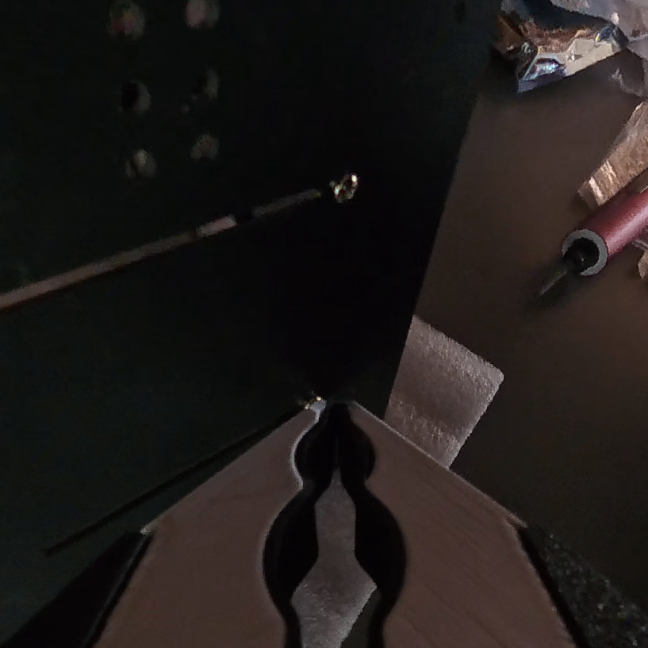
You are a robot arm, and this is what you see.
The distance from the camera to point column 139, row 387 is 11.4 cm.
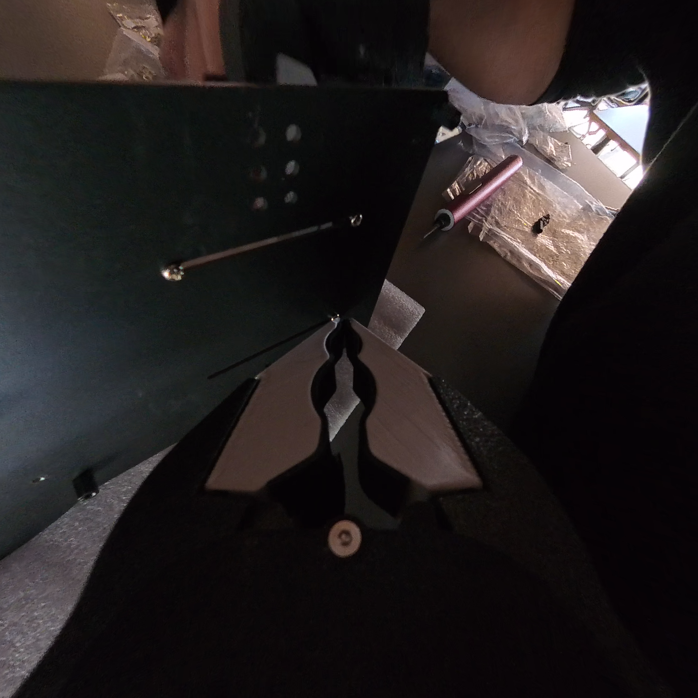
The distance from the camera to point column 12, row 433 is 8.5 cm.
